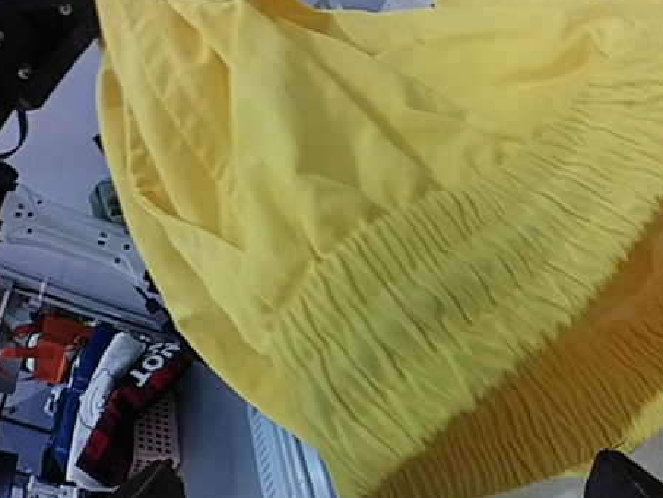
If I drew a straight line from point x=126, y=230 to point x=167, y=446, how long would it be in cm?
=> About 42.3 cm apart.
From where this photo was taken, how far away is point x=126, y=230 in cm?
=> It's roughly 53.3 cm from the lens.
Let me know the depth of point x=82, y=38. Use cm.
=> Close to 17.5 cm.
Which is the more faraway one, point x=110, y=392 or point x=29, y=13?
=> Point x=110, y=392 is further.
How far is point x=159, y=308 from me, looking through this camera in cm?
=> 52.7 cm from the camera.
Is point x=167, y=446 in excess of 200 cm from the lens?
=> no
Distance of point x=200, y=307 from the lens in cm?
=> Its depth is about 18.8 cm.
